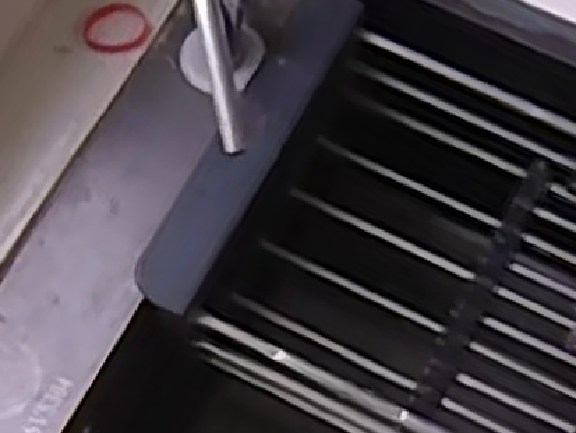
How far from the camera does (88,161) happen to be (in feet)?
1.83

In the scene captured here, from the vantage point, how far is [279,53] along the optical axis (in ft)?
1.91

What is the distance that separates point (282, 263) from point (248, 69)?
11.0 cm

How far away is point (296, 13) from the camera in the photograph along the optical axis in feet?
1.94

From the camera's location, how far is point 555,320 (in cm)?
60.0

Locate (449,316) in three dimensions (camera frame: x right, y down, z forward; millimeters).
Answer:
(88, 55, 604)

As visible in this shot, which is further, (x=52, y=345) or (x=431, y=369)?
(x=431, y=369)

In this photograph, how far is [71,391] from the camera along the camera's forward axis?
50.8cm

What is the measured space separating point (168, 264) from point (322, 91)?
16.7cm

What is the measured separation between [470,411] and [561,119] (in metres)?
0.16

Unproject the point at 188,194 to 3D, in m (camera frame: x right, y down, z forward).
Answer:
(-0.048, -0.010, 0.550)

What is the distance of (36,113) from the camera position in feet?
1.85

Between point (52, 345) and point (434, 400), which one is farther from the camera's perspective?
point (434, 400)

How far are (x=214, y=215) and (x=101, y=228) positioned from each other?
0.178ft

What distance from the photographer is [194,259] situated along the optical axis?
0.54m

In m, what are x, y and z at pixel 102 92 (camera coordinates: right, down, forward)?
(-0.093, -0.062, 0.572)

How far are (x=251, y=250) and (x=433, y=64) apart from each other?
14.1 cm

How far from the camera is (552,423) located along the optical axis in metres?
0.58

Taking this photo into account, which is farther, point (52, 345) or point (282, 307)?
point (282, 307)

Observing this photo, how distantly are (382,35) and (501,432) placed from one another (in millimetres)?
219

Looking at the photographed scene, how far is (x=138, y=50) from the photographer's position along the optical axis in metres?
0.58
